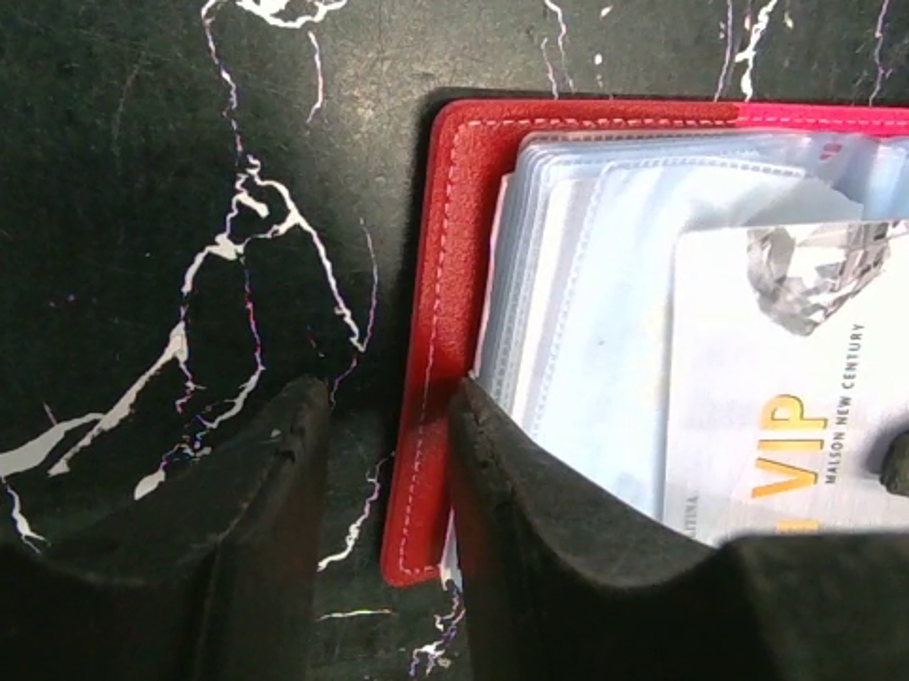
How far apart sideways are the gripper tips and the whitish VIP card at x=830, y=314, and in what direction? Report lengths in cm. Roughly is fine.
Roughly 8 cm to the right for the whitish VIP card at x=830, y=314.
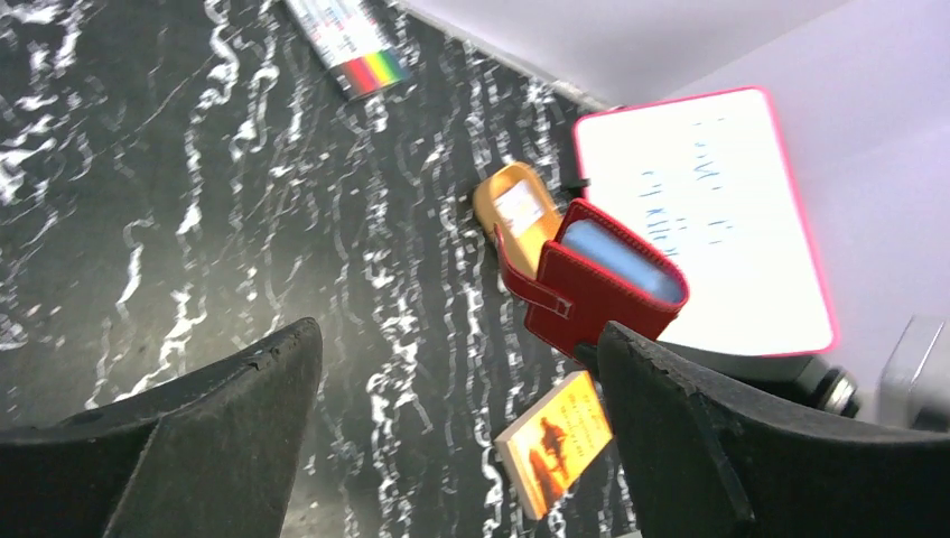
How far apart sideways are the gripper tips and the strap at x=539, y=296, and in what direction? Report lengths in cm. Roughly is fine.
Roughly 5 cm to the right for the strap at x=539, y=296.
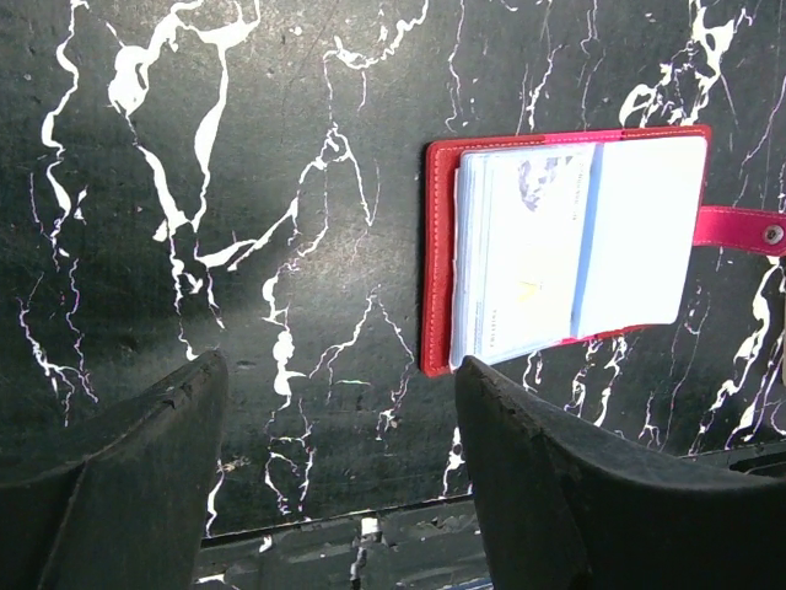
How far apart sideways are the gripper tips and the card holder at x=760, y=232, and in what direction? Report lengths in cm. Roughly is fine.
Roughly 21 cm to the right for the card holder at x=760, y=232.
